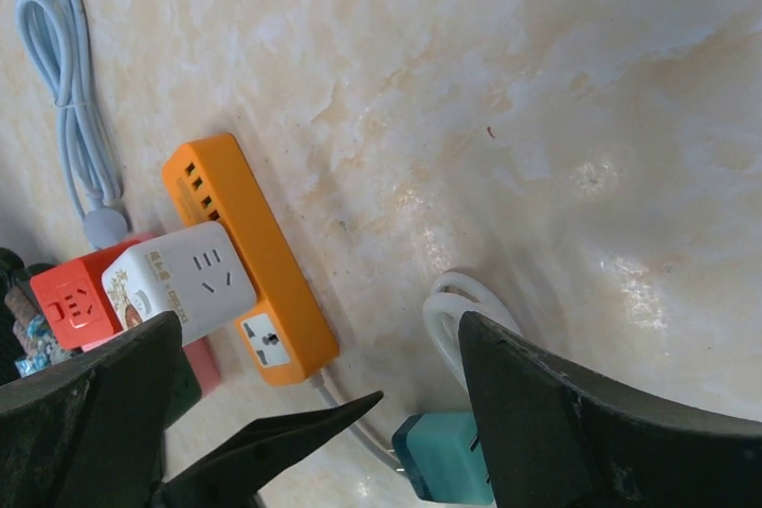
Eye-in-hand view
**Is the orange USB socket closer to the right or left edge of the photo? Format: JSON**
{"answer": "left"}

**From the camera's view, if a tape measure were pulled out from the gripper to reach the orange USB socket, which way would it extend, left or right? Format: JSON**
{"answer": "left"}

